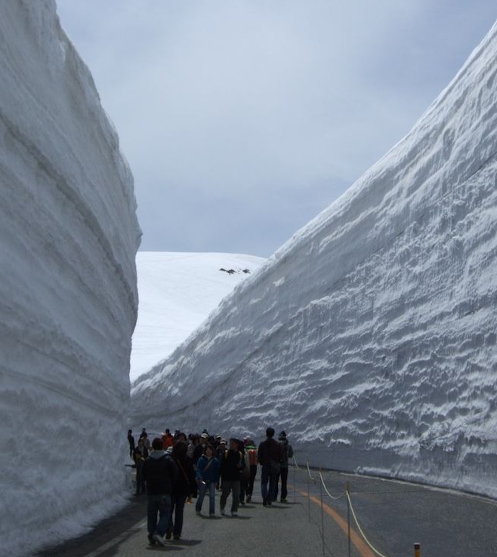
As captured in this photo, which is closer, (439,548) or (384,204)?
(439,548)

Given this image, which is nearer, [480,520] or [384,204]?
[480,520]

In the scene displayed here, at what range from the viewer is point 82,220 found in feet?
49.2

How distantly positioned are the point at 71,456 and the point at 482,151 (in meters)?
12.0

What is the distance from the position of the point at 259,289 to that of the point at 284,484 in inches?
648

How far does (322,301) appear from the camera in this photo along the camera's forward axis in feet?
87.3

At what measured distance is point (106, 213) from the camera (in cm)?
1730

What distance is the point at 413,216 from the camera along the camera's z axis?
2285 centimetres

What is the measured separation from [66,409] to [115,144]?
26.7 ft

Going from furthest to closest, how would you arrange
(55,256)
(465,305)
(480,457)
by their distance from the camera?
1. (465,305)
2. (480,457)
3. (55,256)

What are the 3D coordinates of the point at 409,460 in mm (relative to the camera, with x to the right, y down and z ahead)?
(3596, 4068, 19036)

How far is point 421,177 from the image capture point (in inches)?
904

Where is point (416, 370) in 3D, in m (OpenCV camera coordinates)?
(3.91, 2.14, 19.88)

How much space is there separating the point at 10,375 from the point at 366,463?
13.4 m

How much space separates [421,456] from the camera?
18.4 meters

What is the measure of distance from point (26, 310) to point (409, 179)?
1544 cm

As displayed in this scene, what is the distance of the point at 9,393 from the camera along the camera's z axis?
31.4ft

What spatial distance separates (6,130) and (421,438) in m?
11.7

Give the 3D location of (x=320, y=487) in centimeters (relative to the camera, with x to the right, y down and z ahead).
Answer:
(145, 422, 1719)

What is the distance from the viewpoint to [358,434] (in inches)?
868

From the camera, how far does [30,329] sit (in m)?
10.5

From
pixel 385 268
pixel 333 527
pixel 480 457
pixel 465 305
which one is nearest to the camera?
pixel 333 527

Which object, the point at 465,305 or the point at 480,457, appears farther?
the point at 465,305
